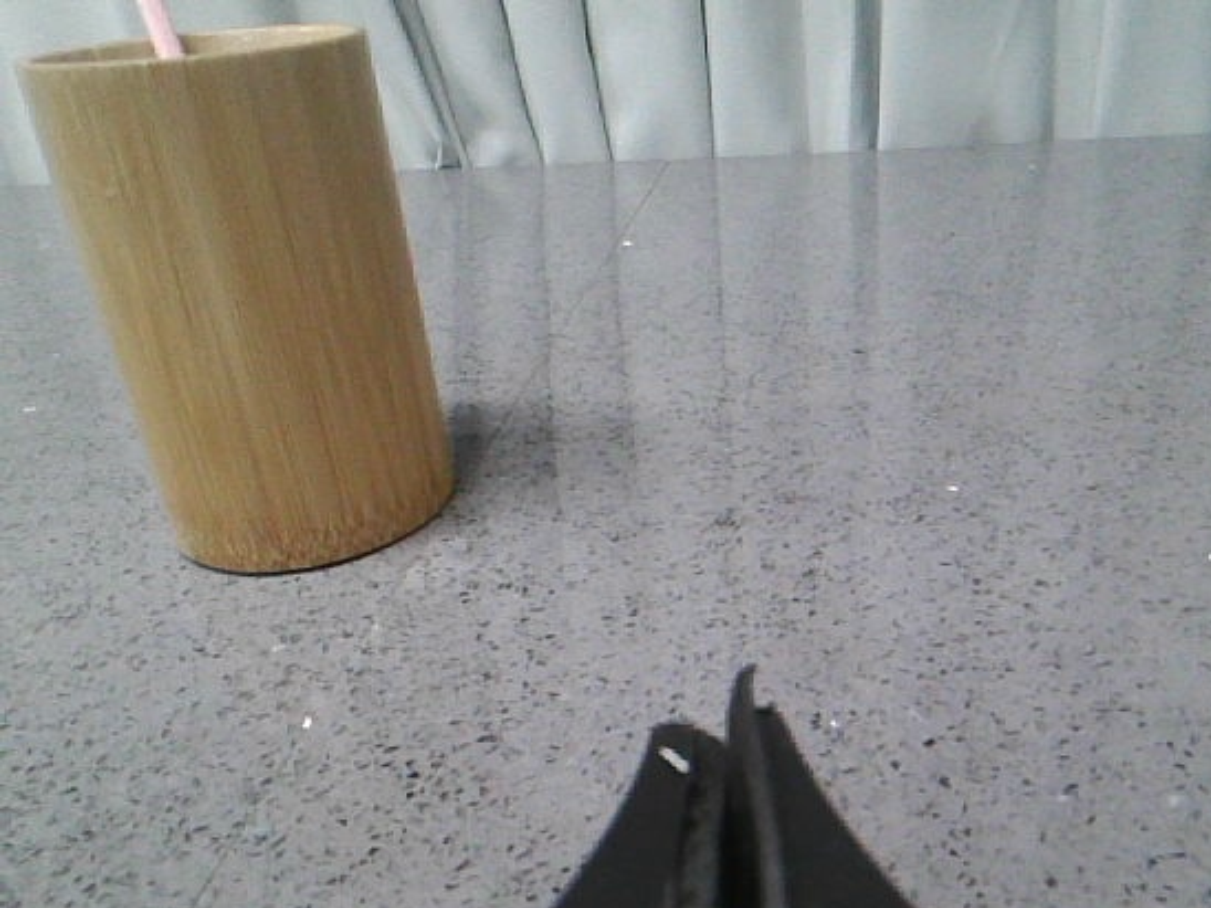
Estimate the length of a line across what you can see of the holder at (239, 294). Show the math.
Physical size: about 7.7 cm
Edges: (107, 329), (405, 225)
Size in pixels = sqrt((405 - 107)^2 + (329 - 225)^2) = 316 px
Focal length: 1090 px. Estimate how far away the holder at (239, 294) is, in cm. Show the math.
Distance from the camera = focal length * physical size / size in pixels = 1090 * 7.7 / 316 = 26.6 cm
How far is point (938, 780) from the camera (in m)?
0.21
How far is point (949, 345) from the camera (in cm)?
41.1
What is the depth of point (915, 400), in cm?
37.0
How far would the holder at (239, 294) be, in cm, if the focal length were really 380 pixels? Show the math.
Distance from the camera = focal length * physical size / size in pixels = 380 * 7.7 / 316 = 9.3 cm
